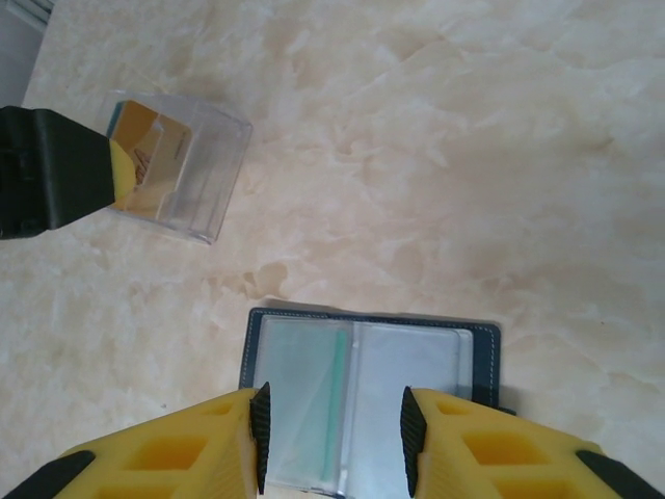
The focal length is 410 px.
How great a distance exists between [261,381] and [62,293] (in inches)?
11.24

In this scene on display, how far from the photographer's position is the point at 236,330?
29.7 cm

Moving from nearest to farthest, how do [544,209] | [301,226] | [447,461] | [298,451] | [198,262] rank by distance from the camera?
[447,461]
[544,209]
[298,451]
[301,226]
[198,262]

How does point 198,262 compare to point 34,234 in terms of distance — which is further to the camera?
point 198,262

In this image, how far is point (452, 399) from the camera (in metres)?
0.083

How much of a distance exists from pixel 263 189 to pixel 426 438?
26.8cm

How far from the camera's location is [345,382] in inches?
9.31

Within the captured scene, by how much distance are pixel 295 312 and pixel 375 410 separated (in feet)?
0.260

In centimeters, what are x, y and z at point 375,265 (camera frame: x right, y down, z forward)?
(2.7, 0.7, 25.6)

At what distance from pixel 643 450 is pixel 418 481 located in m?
0.153

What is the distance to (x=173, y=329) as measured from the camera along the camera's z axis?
0.329 m

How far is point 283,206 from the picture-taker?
30.5cm

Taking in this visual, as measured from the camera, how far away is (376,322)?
24.0 cm

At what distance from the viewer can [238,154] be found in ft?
1.126

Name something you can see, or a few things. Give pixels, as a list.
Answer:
- clear rectangular plastic box (188, 171)

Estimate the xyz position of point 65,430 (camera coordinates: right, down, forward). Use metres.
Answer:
(-0.239, 0.158, 0.362)

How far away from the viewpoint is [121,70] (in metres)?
0.480

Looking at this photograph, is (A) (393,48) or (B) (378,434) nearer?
(B) (378,434)
